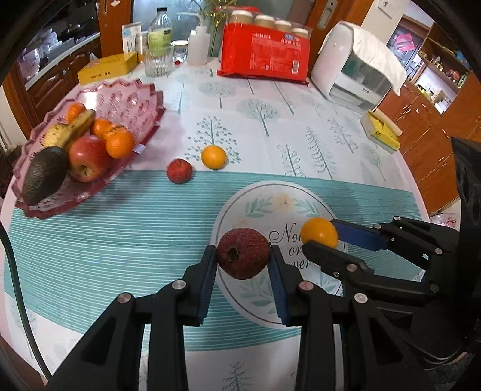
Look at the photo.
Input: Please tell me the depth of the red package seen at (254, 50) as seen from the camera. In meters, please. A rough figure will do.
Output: ~0.36 meters
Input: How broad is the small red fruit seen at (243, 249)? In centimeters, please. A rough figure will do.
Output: ~3 centimeters
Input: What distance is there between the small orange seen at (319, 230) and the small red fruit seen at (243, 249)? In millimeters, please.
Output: ~70 millimeters
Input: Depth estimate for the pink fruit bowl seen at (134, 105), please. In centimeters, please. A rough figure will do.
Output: ~24 centimeters
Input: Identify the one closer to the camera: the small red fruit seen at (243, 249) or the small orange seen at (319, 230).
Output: the small red fruit
